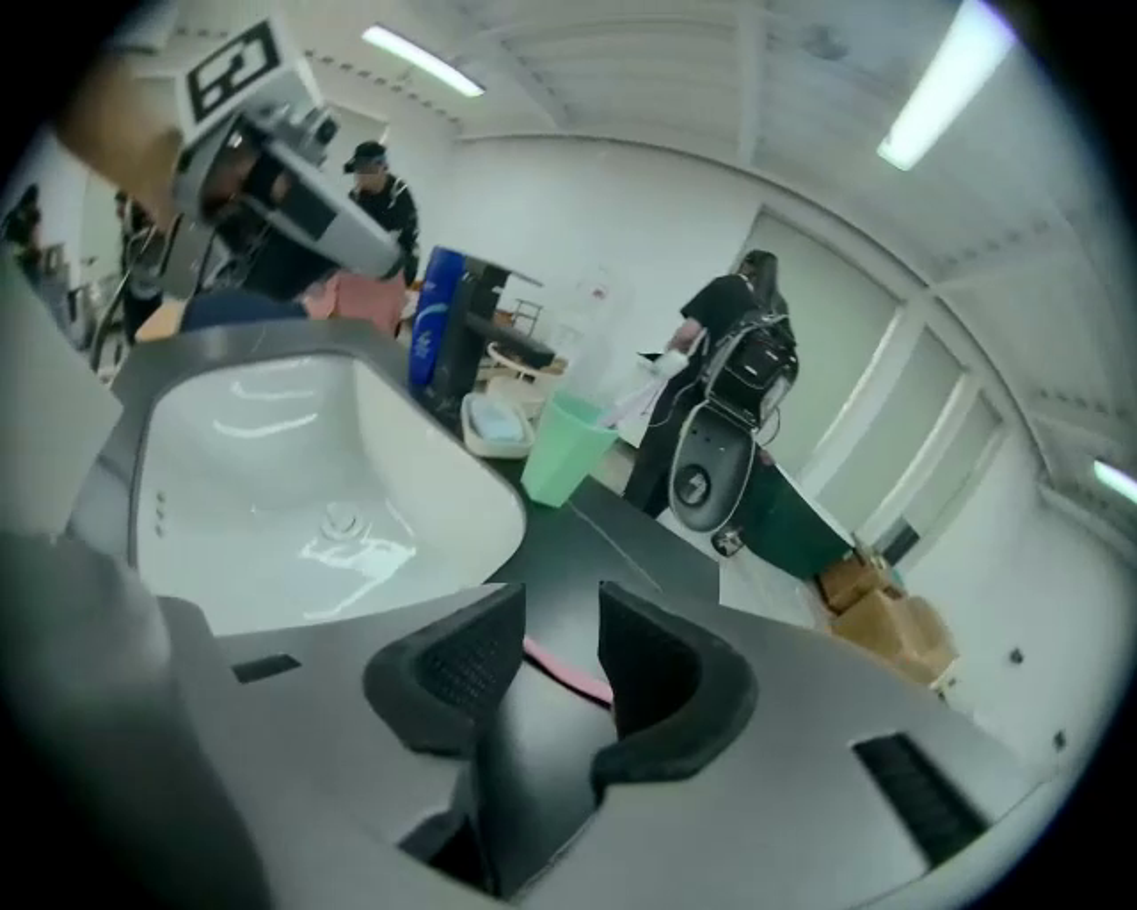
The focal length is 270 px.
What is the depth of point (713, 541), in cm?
167.8
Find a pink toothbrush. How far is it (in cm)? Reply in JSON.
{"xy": [574, 676], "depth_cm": 12.6}
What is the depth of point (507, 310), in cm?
218.1
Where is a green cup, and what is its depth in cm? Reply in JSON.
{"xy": [565, 448], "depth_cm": 21.2}
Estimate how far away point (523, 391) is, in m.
2.027
